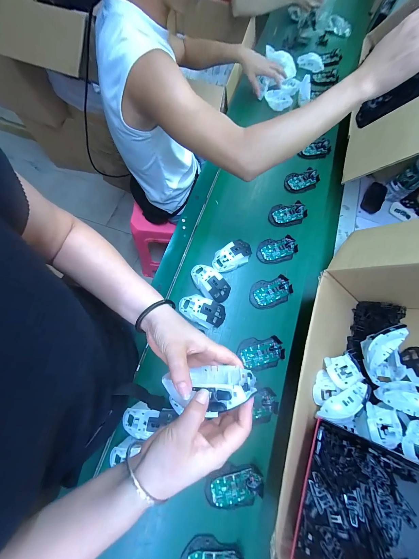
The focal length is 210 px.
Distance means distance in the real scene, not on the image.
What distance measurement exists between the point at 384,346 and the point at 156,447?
0.458 metres

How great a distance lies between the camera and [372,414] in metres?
0.369

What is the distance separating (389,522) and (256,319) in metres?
0.378

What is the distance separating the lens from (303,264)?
59.6 cm

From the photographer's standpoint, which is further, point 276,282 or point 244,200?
point 244,200

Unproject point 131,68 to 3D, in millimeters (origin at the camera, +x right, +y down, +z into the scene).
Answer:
(-152, -407, 414)

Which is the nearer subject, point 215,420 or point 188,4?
point 215,420

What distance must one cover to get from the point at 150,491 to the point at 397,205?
92.9cm

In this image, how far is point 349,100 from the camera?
382 mm

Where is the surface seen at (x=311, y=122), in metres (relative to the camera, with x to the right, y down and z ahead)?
(0.185, -0.284, 0.387)

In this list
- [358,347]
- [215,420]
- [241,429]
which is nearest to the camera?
[241,429]

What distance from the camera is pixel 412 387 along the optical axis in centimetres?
38.9

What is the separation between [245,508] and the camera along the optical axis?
0.424 metres

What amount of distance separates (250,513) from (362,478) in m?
0.227

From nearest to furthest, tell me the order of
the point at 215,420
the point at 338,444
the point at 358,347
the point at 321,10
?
the point at 215,420 → the point at 338,444 → the point at 358,347 → the point at 321,10

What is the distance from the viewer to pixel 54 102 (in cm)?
106.3

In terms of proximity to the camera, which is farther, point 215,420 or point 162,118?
point 162,118

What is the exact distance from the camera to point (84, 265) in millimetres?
289

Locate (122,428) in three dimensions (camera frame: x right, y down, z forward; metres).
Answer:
(-0.180, 0.309, 0.444)

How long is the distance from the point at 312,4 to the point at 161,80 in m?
1.013

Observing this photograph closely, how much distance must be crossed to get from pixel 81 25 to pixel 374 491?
1.445m

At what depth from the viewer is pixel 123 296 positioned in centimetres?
28.6

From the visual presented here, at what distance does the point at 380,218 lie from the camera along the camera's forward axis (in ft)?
2.200
